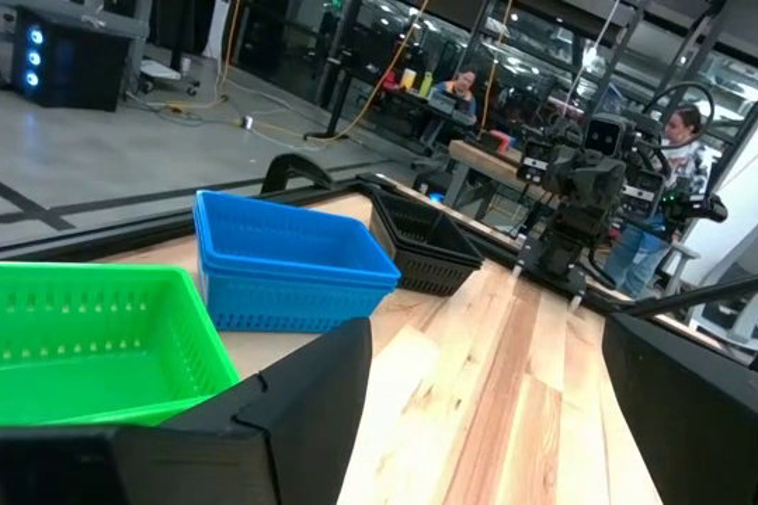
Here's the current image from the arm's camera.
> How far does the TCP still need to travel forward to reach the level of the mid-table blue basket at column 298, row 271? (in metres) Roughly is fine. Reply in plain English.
In the pointing direction, the distance still to close between the jaws and the mid-table blue basket at column 298, row 271 is 0.22 metres.
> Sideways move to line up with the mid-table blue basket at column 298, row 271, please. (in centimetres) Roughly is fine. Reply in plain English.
The left/right displacement of the mid-table blue basket at column 298, row 271 relative to the tool tip is 12 centimetres left.
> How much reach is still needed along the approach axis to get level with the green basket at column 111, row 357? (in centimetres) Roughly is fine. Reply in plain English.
Along the gripper's pointing direction, the green basket at column 111, row 357 lies ahead of the fingertips by 15 centimetres.
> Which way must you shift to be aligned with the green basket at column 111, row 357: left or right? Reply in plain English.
To line up with the green basket at column 111, row 357, the gripper must shift left.
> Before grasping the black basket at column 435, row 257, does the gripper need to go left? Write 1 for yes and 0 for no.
1
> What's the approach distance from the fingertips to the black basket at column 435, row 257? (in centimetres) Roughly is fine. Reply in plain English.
In the gripper's forward direction, the gap from the tips to the black basket at column 435, row 257 measures 39 centimetres.
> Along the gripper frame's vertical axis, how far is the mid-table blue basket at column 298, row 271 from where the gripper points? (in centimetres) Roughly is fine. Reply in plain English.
In the gripper's own frame, the vertical correction needed to align with the mid-table blue basket at column 298, row 271 is 7 centimetres down.
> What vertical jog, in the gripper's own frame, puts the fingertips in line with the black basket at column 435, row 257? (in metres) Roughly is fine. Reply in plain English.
The gripper's vertical error to the black basket at column 435, row 257, expressed in its own frame, is 0.12 metres down.
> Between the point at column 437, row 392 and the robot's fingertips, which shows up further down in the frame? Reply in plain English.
In the frame, the point at column 437, row 392 appears further down.
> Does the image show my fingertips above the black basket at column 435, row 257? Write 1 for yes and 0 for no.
0.
